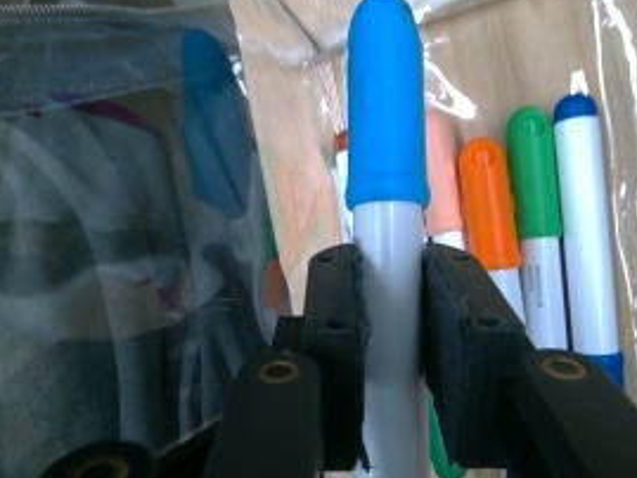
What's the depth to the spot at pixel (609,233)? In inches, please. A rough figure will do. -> approx. 7 inches
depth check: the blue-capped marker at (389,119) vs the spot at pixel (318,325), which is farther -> the blue-capped marker at (389,119)
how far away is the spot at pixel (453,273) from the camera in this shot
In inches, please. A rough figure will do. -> approx. 4 inches
